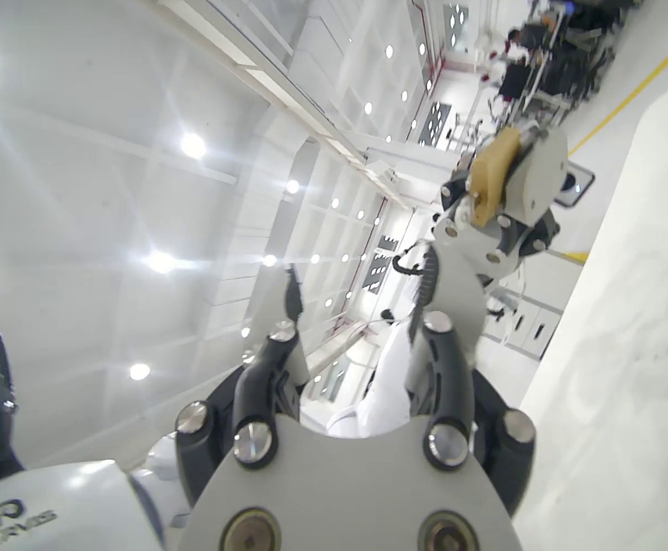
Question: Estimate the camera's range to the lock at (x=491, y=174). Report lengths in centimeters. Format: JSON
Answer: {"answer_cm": 13}

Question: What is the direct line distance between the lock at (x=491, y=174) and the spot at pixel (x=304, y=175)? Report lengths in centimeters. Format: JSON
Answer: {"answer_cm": 442}

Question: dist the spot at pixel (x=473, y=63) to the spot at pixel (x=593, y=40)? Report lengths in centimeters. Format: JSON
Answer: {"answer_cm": 279}

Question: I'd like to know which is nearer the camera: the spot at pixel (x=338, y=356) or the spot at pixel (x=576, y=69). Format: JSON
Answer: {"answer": "spot at pixel (x=576, y=69)"}

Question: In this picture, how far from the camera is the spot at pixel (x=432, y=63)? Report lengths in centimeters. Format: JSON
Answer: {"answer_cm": 542}

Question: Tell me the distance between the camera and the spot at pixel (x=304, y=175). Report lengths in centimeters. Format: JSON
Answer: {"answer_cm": 421}

